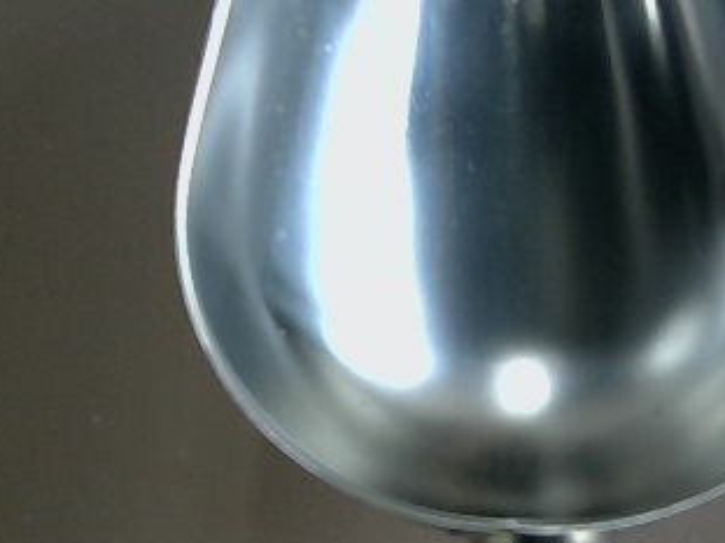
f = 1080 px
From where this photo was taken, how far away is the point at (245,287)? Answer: Roughly 13.6 cm
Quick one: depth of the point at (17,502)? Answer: Roughly 22.2 cm
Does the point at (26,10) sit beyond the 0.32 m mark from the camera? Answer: No
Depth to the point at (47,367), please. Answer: Roughly 22.6 cm
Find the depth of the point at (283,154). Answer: Roughly 14.6 cm
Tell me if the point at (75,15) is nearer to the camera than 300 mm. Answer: Yes
